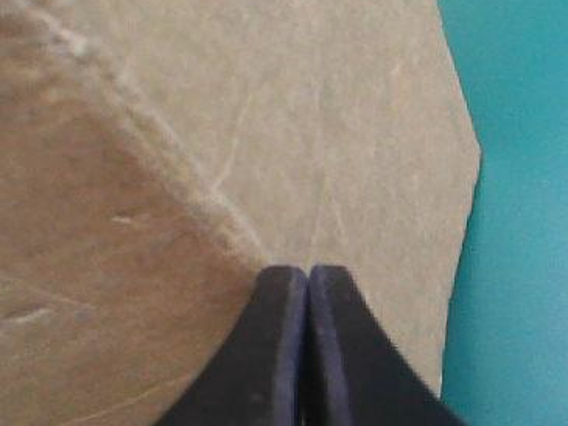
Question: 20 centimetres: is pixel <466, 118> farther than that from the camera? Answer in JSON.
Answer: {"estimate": true}

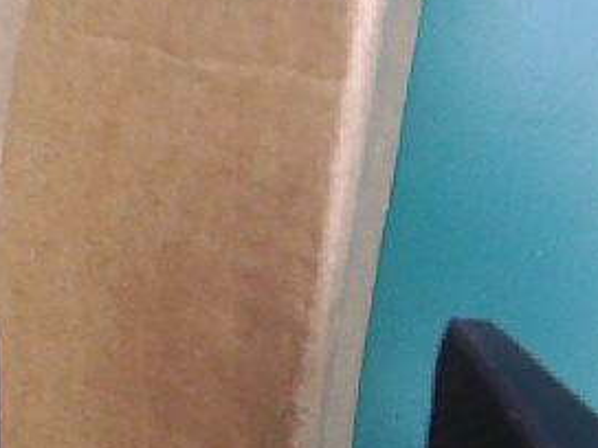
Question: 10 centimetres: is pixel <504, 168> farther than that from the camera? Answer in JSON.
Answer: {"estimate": true}

